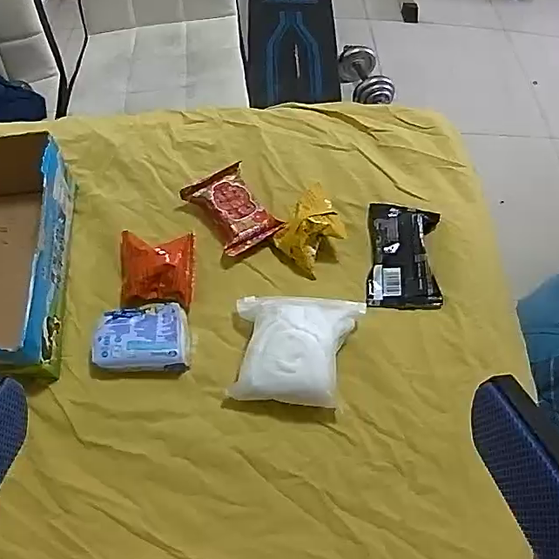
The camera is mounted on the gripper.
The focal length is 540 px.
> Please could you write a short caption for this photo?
Assorted packets on a cloth-covered table
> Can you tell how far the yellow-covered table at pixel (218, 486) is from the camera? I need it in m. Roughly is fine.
Approximately 0.48 m
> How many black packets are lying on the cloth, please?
There is one black packet on the cloth.
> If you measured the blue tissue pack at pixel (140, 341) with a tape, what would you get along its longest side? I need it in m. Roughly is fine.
Approximately 0.10 m
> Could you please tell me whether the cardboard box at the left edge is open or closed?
The cardboard box is open.
